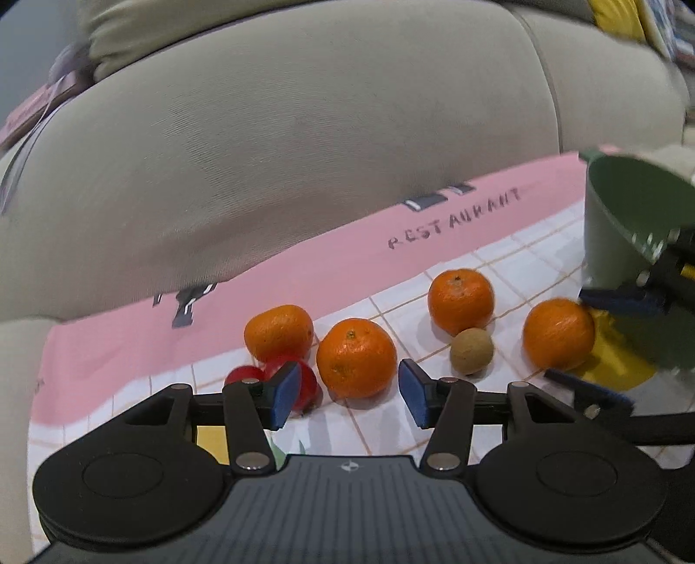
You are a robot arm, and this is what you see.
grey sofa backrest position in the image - (304, 151)
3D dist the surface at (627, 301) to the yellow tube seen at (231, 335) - yellow tube not visible
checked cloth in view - yes
